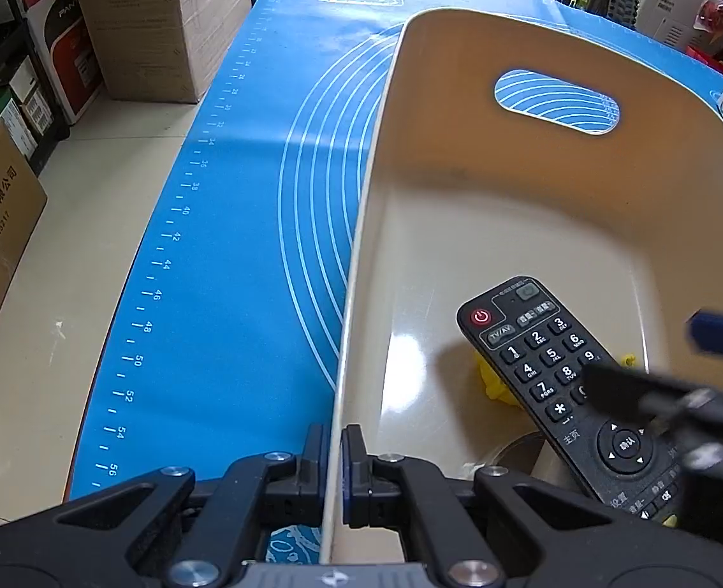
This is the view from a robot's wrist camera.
<question>From this vantage point, how far off is the surface at column 693, row 496, in centimeters?</question>
<answer>8.1</answer>
<question>What's the depth of the surface at column 21, row 227 in this frame, in centimeters?</question>
<answer>73.1</answer>
<question>depth from camera for the surface at column 229, row 319
Report lengths in centimeters.</question>
<answer>24.4</answer>
<question>What's the z-distance of the surface at column 74, row 183 from the camera, in centimeters?</question>
<answer>83.7</answer>
<question>Could you estimate how far the surface at column 547, row 548 is from the camera, in centimeters?</question>
<answer>5.8</answer>
<question>Estimate the distance between the camera and the surface at column 278, row 415. Report lengths in centimeters.</question>
<answer>22.2</answer>
<question>what is distance of the surface at column 379, row 553 to the camera
Report lengths in centimeters.</question>
<answer>18.7</answer>
